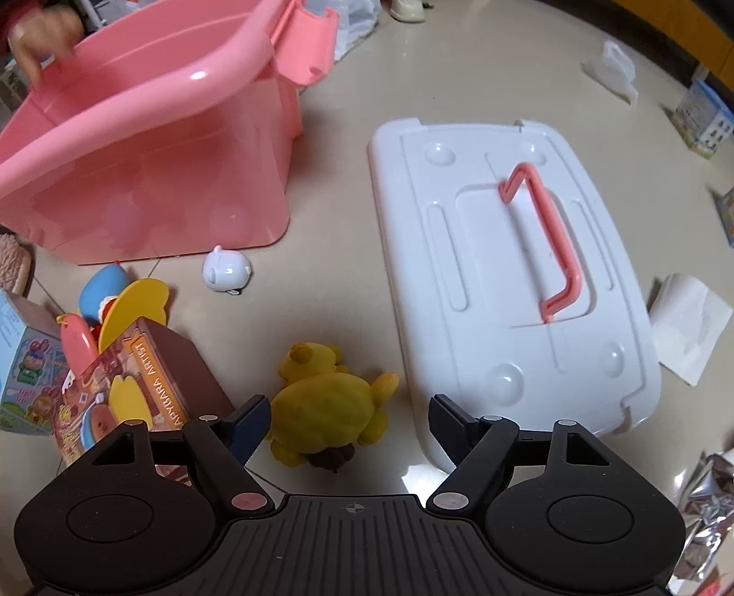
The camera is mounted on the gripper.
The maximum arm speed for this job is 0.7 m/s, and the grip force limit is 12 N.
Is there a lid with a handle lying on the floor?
Yes, there is.
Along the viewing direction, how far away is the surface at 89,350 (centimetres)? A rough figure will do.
17 cm
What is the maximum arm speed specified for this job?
0.7 m/s
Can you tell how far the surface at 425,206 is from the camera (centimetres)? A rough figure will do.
22 cm
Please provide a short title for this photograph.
Toys and Storage Bin on Floor
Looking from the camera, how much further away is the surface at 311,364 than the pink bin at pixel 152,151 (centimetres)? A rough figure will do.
6 cm
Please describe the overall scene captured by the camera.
A pink plastic container stands on a light-coloured floor beside a white lid with a pink handle. Several colourful toys and boxes lie nearby, including a yellow toy just beyond the black gripper at the bottom of the view. Crumpled or folded white items and a shiny silver wrapper are scattered on the right.
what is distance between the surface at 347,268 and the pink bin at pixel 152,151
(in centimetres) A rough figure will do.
15 cm
